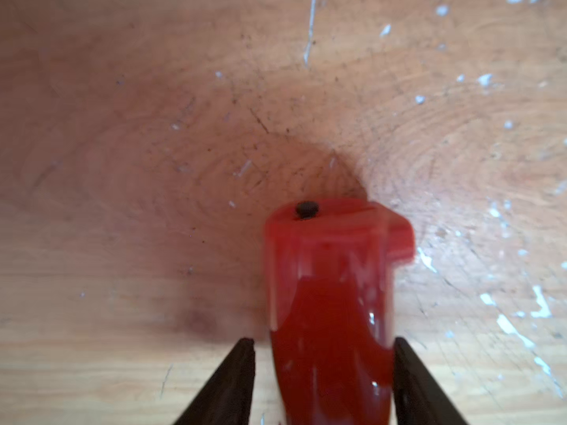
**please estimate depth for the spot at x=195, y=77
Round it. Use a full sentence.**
The distance between the lens and the spot at x=195, y=77 is 8 cm.

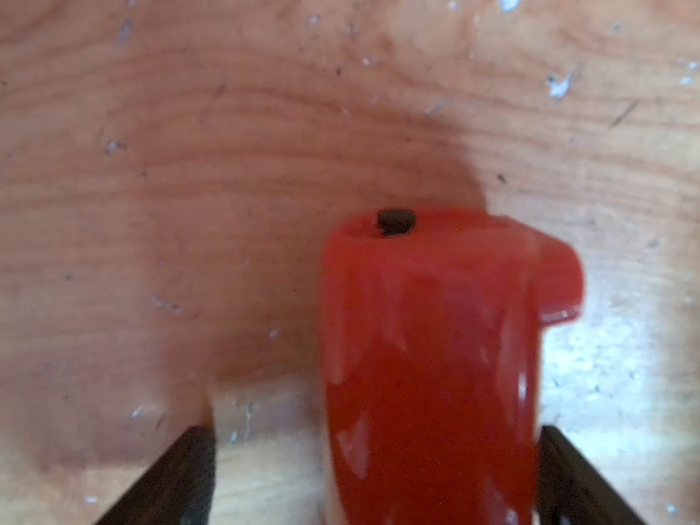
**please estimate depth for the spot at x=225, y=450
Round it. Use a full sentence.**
The distance between the lens and the spot at x=225, y=450 is 10 cm.

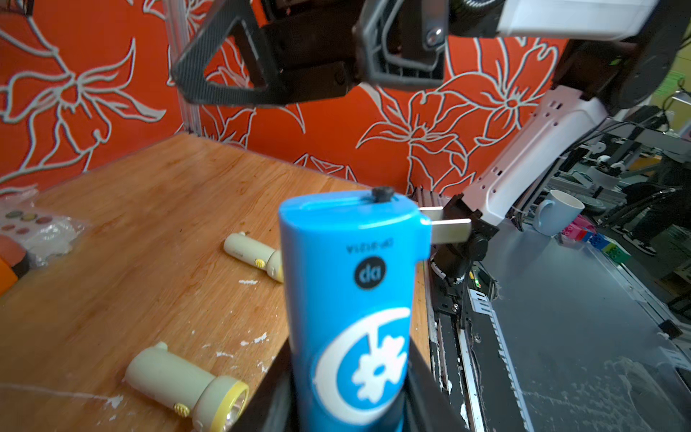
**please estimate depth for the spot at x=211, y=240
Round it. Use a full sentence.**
The distance between the lens and the spot at x=211, y=240 is 43 cm.

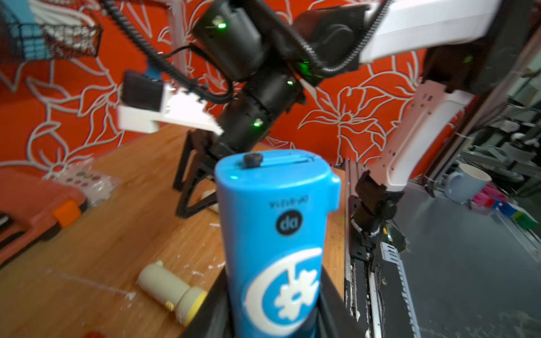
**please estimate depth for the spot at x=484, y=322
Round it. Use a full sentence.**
The distance between the lens and the spot at x=484, y=322 is 35 cm.

